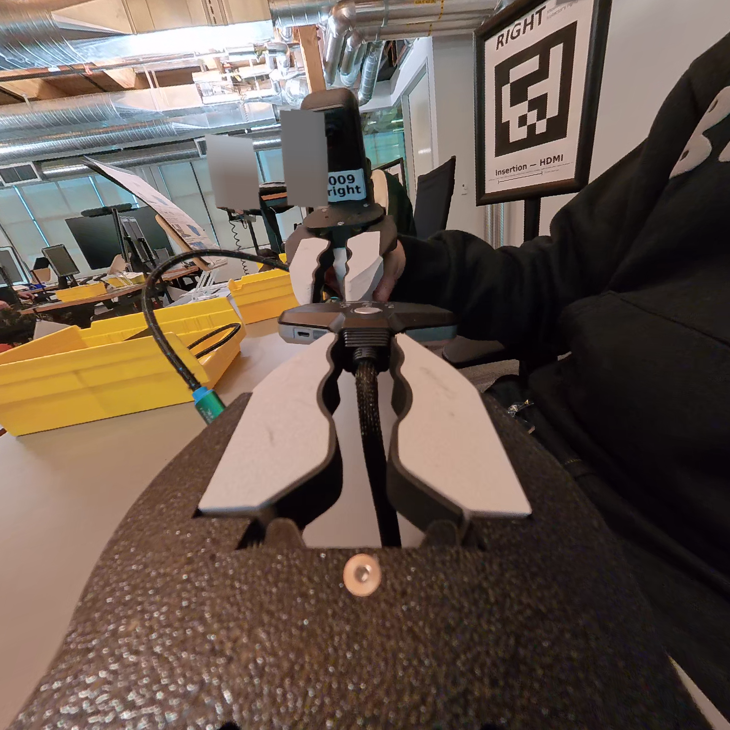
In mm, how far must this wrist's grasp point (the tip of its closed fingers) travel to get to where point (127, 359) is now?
380

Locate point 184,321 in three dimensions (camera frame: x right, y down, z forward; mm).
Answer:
(-334, -80, 566)

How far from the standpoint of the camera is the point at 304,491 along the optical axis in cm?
6.7

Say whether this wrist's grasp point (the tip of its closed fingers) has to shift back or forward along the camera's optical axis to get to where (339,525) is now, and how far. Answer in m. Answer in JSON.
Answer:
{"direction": "forward", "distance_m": 0.069}

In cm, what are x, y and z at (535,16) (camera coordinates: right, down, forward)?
(28.7, -58.4, 51.4)

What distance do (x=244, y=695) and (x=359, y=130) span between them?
0.985 ft

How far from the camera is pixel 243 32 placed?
2.759m

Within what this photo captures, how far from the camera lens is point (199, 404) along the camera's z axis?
0.143m

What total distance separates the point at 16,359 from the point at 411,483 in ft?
2.089

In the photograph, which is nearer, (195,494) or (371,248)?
(195,494)

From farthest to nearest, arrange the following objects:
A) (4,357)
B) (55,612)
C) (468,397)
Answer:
(4,357) → (55,612) → (468,397)

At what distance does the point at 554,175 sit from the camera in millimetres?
581

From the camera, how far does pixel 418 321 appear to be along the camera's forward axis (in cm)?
16.0

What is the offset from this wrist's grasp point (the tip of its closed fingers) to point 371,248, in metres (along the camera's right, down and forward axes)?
(0.005, -0.079, 0.094)

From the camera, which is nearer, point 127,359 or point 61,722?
point 61,722

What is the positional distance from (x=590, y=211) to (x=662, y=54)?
105.62 inches

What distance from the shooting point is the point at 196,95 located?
4.483 meters

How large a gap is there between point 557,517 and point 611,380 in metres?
0.238

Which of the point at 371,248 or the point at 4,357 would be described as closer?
the point at 371,248

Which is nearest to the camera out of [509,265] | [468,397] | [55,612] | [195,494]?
[195,494]

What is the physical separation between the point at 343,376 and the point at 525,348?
0.256 metres

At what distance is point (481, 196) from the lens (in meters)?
0.724

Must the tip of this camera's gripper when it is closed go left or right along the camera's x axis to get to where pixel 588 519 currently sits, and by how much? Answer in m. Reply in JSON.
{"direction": "right", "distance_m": 0.045}

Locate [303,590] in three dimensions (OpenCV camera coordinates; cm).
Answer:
(-0.9, 3.5, 4.7)

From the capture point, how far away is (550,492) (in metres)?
0.065

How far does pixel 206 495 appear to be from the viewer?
65 millimetres

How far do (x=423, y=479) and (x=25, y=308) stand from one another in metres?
4.171
